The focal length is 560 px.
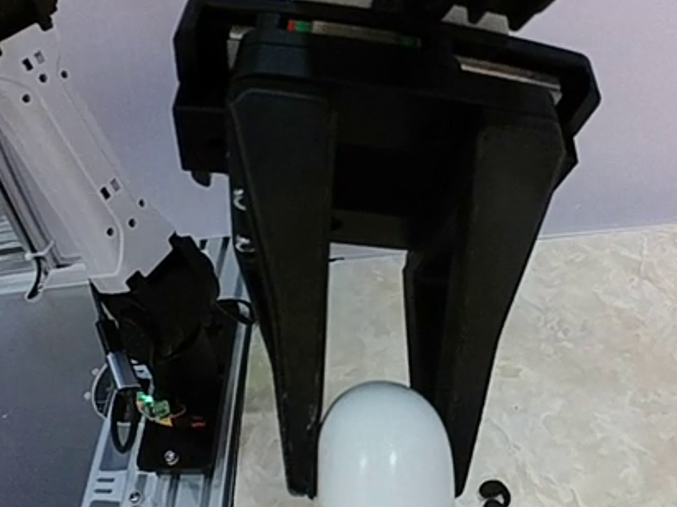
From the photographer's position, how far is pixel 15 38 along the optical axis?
304mm

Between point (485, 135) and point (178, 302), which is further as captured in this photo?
point (178, 302)

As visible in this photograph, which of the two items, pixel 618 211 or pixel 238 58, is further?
pixel 618 211

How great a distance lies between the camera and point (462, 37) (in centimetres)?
11.9

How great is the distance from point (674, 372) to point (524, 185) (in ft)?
1.424

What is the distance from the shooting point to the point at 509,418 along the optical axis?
0.430 meters

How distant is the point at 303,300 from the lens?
3.97 inches

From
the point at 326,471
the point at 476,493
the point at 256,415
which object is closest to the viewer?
the point at 326,471

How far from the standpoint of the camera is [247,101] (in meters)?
0.103

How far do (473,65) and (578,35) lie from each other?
464mm

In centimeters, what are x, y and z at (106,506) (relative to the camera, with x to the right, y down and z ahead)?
(-19.7, 20.7, 40.9)

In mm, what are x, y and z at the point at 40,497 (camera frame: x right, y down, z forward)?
(-268, 212, 419)

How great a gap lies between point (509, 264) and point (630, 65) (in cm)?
53.2

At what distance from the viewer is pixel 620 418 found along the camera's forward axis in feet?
1.342

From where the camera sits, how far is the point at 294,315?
0.100 meters

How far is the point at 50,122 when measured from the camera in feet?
1.078

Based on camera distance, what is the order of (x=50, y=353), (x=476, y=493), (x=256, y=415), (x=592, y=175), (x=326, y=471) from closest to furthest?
(x=326, y=471)
(x=476, y=493)
(x=256, y=415)
(x=50, y=353)
(x=592, y=175)

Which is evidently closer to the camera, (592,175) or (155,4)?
(155,4)

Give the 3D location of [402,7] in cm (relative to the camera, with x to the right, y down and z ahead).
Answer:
(1.4, -5.7, 12.0)

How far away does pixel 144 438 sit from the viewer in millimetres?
445

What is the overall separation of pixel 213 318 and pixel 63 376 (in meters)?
0.175

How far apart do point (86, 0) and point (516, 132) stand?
0.522 m

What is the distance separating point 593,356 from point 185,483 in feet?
1.214
